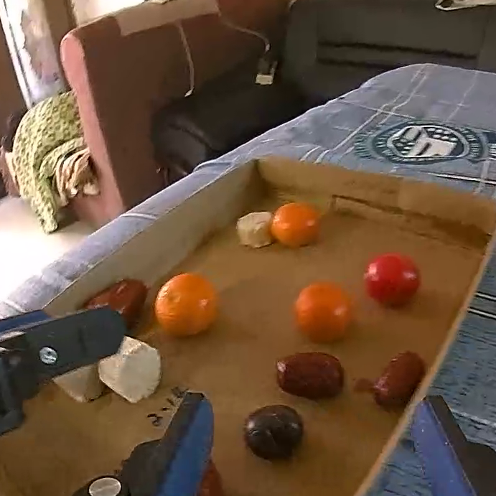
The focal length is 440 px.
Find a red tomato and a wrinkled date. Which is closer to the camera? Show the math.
Red tomato: at (391, 273), depth ≈ 24.2 cm
Wrinkled date: at (303, 374), depth ≈ 20.2 cm
Depths: 20.2 < 24.2
Answer: wrinkled date
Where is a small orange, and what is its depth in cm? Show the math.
Pixel: (184, 302)
Edge pixels: (185, 273), (185, 336)
Apparent size = 336 - 273 = 63 px
Physical size ≈ 3.5 cm
Distance from the camera = focal length × physical size / apparent size = 440 × 3.5 / 63 = 24.4 cm
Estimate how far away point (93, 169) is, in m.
1.508
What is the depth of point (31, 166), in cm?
175.5
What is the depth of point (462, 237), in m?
0.284
